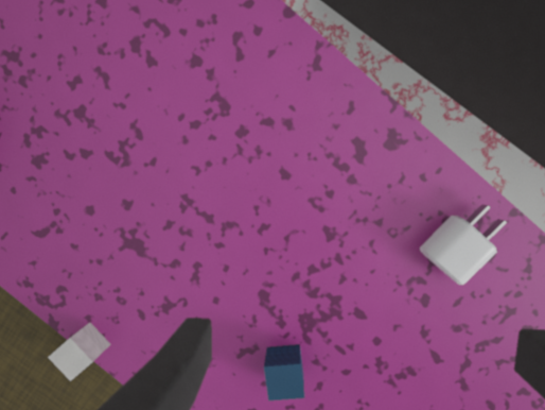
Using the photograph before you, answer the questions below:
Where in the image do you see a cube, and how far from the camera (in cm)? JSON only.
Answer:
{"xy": [284, 373], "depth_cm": 19.4}

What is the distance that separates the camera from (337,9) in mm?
863

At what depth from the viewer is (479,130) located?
35.25 inches

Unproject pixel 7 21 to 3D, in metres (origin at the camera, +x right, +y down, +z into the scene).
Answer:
(-0.159, -0.110, 0.202)

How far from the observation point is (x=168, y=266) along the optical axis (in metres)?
0.214

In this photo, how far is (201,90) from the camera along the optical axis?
199mm

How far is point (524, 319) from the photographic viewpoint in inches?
8.00

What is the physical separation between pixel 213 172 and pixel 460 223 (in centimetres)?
14.5

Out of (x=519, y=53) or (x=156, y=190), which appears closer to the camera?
(x=156, y=190)

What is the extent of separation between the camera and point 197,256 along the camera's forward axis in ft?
0.696

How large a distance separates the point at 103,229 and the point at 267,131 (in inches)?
4.81

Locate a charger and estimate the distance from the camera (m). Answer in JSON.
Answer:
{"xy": [461, 245], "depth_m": 0.183}

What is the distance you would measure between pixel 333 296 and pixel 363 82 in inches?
5.14

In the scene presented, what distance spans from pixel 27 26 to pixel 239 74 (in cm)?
13.1

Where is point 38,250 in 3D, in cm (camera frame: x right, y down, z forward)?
(-15.3, 2.9, 21.9)

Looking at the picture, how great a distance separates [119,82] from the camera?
0.663 ft

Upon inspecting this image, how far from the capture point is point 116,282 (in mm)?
218
